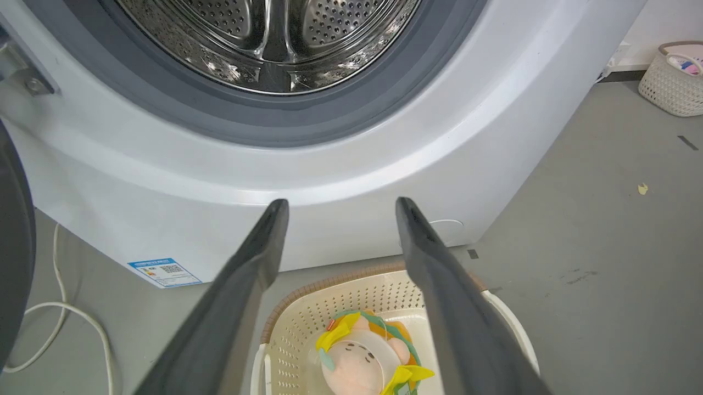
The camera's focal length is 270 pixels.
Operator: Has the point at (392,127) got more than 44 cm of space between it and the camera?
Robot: No
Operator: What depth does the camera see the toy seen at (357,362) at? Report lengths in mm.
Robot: It's 305 mm away.
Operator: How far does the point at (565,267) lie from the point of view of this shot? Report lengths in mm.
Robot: 519 mm, roughly.
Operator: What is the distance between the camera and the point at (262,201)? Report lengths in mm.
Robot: The point at (262,201) sits about 336 mm away.
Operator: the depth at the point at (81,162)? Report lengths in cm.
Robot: Depth: 24.9 cm.
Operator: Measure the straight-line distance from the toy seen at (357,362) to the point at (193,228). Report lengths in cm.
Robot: Looks like 26.4 cm.
